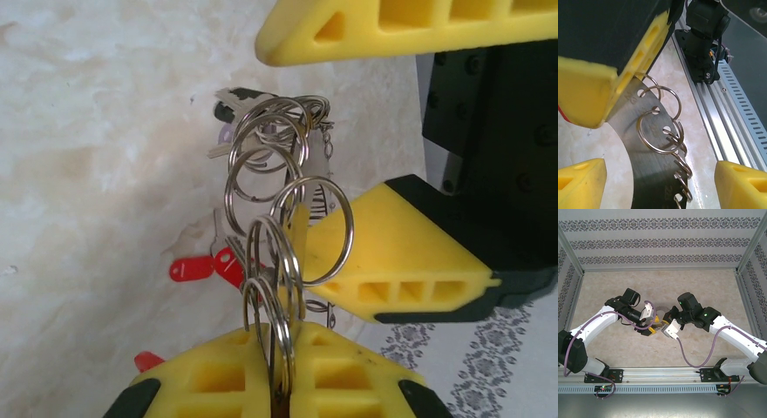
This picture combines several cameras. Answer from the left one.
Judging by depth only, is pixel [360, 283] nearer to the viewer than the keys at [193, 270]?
yes
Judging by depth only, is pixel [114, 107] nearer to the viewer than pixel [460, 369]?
yes
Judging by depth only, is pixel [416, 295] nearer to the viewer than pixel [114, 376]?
yes
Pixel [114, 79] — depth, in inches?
9.3in
